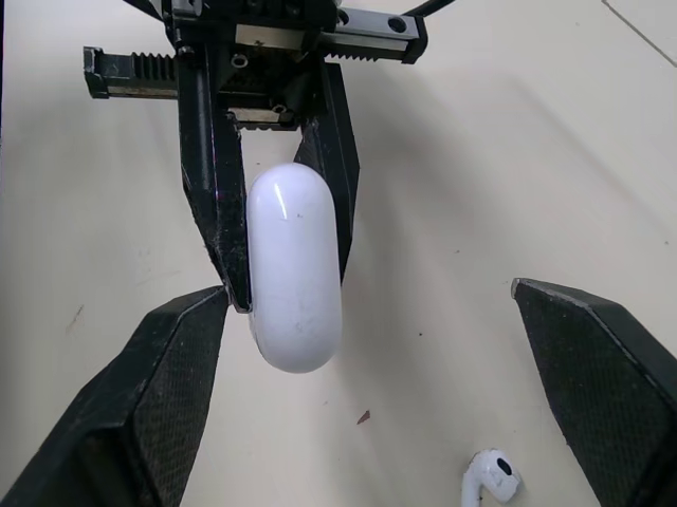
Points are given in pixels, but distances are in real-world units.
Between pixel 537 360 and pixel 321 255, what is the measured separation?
0.182 ft

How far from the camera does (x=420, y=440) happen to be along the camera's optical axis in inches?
6.35

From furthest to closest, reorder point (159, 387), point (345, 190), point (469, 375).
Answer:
point (469, 375)
point (345, 190)
point (159, 387)

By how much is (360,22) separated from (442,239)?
0.335ft

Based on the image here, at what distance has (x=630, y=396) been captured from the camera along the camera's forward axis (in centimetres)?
6.3

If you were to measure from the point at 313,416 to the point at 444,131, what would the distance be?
0.159 m

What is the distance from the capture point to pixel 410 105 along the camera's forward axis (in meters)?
0.228

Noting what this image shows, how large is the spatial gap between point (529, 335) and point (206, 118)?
0.332 ft

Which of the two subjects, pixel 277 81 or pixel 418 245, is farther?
pixel 418 245

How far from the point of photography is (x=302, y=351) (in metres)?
0.090

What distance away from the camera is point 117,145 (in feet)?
0.756

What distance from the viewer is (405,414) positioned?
0.166 metres

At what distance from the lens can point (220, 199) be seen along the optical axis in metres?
0.102

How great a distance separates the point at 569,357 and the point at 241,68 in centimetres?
11.7

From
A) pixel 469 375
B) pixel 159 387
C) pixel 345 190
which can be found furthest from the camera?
pixel 469 375

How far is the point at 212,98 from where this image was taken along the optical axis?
11.6cm

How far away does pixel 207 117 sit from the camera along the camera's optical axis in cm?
11.3

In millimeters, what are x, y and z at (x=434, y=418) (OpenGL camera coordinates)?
(38, -67, -164)

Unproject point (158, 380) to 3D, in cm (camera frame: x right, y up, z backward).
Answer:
(-2.8, -2.0, -6.3)

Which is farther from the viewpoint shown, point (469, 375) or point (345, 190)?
point (469, 375)

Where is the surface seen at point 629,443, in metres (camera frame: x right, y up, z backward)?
(0.047, -0.031, -0.065)

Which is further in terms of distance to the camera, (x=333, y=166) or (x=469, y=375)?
(x=469, y=375)

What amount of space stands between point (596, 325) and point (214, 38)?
119 mm
